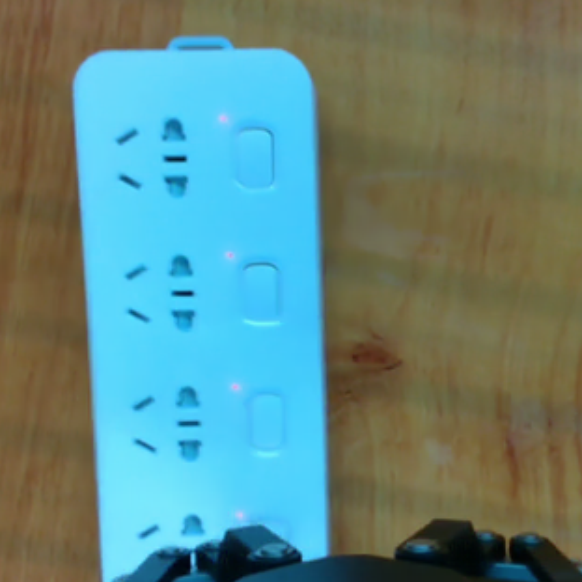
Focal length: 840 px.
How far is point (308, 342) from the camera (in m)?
0.27
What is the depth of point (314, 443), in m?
0.28
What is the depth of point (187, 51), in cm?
26.2
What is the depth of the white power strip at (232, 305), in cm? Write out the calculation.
Actual span ~ 7.4 cm
Edge pixels: (89, 314), (319, 300)
Span in pixels = sqrt((319 - 89)**2 + (314 - 300)**2) = 230 px
Depth = focal length * actual span / span in pixels = 840 * 7.4 / 230 = 27.0 cm
